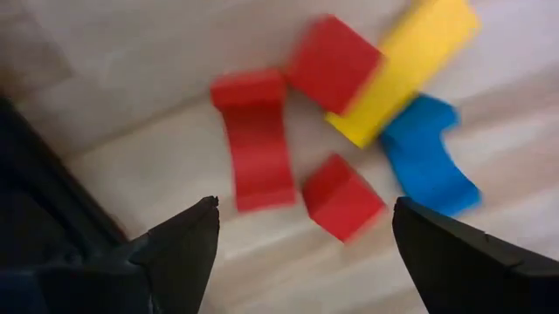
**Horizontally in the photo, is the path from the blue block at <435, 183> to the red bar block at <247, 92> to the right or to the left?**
left

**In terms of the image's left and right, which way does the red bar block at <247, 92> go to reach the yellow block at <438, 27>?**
right

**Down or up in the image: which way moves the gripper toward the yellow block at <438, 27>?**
up

